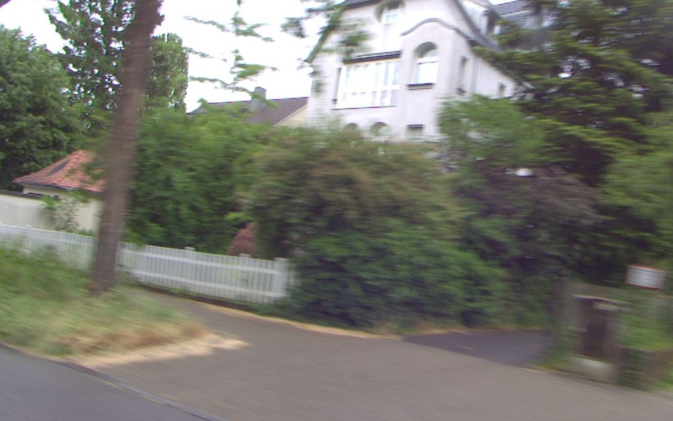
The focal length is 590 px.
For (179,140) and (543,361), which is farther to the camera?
(179,140)

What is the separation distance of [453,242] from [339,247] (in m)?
3.38

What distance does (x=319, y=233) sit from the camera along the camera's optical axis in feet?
34.6

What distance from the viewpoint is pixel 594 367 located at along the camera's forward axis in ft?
26.1

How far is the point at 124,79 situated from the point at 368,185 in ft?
12.7

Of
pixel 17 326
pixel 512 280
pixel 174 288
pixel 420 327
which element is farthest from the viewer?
pixel 512 280

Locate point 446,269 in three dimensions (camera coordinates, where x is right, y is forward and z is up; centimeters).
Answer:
(215, 1123, -109)

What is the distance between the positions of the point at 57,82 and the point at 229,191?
2692 cm

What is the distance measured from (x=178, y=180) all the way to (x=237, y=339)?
562cm

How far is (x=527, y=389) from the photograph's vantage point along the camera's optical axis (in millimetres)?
6999

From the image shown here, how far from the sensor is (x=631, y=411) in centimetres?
651

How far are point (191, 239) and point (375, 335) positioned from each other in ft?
18.2

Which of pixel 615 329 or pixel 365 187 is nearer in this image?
pixel 615 329

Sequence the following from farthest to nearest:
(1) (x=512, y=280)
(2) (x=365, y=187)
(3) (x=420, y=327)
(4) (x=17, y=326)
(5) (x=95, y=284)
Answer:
(1) (x=512, y=280) → (3) (x=420, y=327) → (2) (x=365, y=187) → (5) (x=95, y=284) → (4) (x=17, y=326)

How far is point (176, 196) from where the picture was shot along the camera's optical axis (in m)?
13.7

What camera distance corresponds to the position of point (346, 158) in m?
10.8

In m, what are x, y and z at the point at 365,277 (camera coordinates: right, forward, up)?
(0.50, 10.01, -1.10)

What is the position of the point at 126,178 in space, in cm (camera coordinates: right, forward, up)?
(-283, 830, 40)

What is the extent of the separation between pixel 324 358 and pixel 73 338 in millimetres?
3016

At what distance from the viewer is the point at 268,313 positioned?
35.6 ft

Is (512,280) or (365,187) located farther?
(512,280)

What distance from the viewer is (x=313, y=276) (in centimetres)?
1041

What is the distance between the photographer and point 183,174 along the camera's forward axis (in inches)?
527
